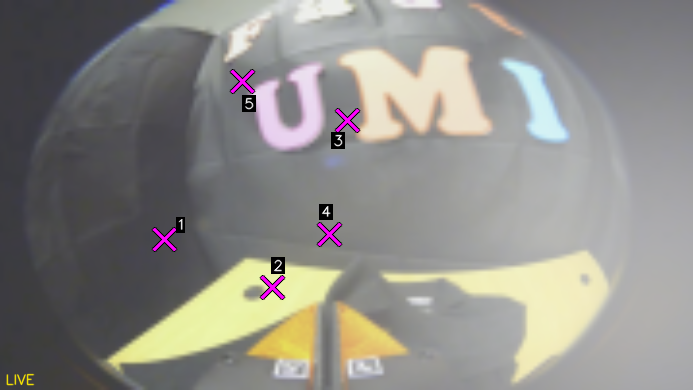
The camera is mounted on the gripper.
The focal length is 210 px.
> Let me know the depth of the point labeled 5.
58.0 centimetres
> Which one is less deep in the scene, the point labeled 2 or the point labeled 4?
The point labeled 2
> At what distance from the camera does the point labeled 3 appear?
52.4 centimetres
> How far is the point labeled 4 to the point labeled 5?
69.0 centimetres
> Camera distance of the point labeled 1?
60.1 centimetres
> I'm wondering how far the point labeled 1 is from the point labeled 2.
64.9 centimetres
